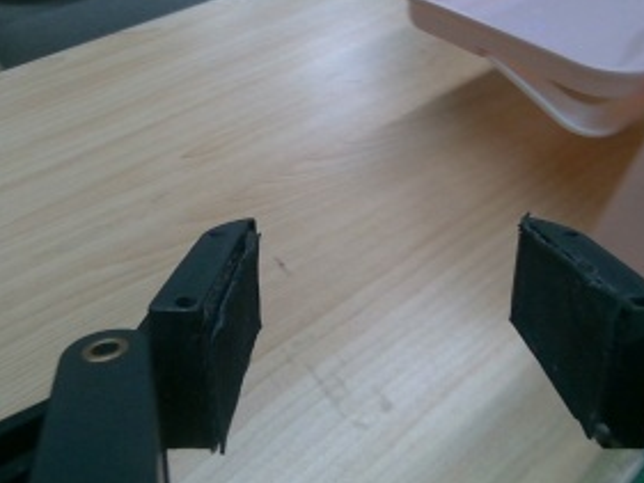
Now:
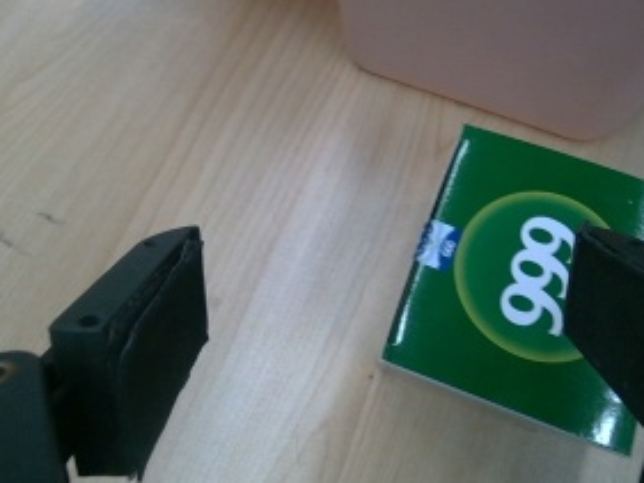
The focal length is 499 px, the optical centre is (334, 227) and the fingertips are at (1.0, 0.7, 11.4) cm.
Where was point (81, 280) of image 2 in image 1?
[286, 325]
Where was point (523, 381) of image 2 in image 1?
out of view
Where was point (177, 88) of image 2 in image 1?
[424, 219]
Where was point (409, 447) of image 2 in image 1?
out of view
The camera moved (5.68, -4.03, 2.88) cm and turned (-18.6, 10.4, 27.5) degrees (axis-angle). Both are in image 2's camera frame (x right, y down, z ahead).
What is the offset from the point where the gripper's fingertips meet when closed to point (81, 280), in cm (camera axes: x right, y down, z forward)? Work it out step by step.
Same point in image 1: (286, 325)
Lens distortion: small
Corrected for the turn = (286, 325) rotated by (18.6, -10.4, -27.5) degrees = (210, 201)
Shift in x = 210 - 81 = 129 px
Pixels from centre = 210 - 334 = -124 px
Depth = (focal length × move right - pixels from centre × move ahead) / shift = (499 × 5.68 - (-124) × 2.88) / 129 = (2834.32 - (-357.12)) / 129 = 3191.44 / 129 = 24.7 cm
Right of the camera = (x - centre x) × depth / focal length = (81 - 334) × 24.7 / 499 = -12.5 cm
Down from the camera = (y - centre y) × depth / focal length = (280 - 227) × 24.7 / 499 = 2.6 cm
From the fingertips = (right, down, depth) - fingertips = (-12.5, 2.6, 24.7) - (1.0, 0.7, 11.4) = (-13.5, 1.9, 13.3) cm
Would the fingertips close on that exact spot? no
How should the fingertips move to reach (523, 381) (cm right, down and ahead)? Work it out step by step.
Same point in image 1: out of view, so can't triangulate
Estimated depth ≈ 14.7 cm
Right of the camera = (x - centre x) × depth / focal length = (523 - 334) × 14.7 / 499 = 5.6 cm
Down from the camera = (y - centre y) × depth / focal length = (381 - 227) × 14.7 / 499 = 4.5 cm
From the fingertips = (right, down, depth) - fingertips = (5.6, 4.5, 14.7) - (1.0, 0.7, 11.4) = (4.6, 3.8, 3.3) cm
Would the fingertips close on that exact spot? no
